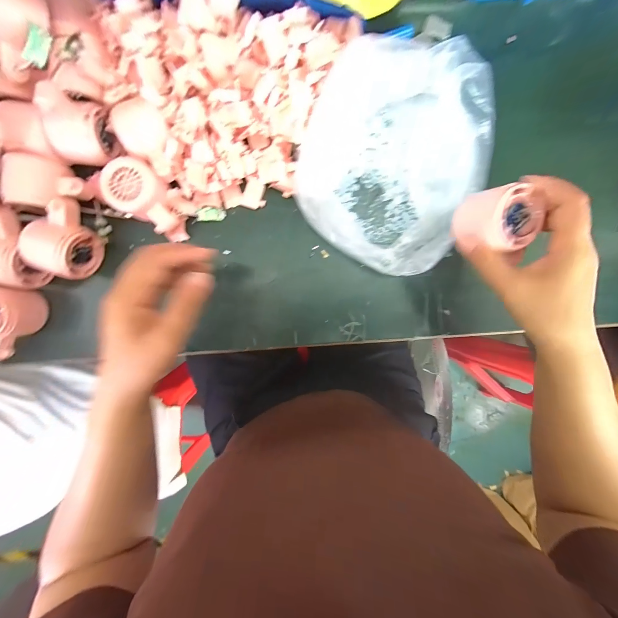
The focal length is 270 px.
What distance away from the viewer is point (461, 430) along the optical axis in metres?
1.18

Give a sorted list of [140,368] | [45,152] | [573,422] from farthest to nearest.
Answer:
1. [45,152]
2. [573,422]
3. [140,368]

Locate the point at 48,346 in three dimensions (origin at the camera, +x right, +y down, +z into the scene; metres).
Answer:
(-0.359, 0.051, 0.373)

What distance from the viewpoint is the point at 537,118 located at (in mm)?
365

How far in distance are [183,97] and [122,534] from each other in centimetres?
43.8

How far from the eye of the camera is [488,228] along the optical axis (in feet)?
0.79

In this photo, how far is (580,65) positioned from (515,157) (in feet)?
0.34

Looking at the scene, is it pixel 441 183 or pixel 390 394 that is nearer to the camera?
pixel 441 183

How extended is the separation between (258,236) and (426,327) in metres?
0.25

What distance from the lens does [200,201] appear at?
33.5 centimetres

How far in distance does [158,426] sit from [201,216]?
0.53m

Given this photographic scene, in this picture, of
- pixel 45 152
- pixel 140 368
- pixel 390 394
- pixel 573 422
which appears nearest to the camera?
pixel 140 368

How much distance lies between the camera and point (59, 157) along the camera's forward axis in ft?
1.00

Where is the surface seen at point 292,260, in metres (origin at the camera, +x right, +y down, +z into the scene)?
(-0.022, -0.064, 0.355)

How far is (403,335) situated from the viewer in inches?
13.96

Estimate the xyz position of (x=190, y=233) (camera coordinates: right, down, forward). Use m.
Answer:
(-0.153, -0.096, 0.347)

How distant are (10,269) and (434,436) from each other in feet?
1.88

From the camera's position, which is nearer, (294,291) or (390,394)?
(294,291)

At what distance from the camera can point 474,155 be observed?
299mm

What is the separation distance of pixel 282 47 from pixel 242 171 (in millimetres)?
119

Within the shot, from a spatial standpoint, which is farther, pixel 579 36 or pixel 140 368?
pixel 579 36

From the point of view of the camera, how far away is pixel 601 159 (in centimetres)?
37.6

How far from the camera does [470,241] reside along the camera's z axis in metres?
0.26
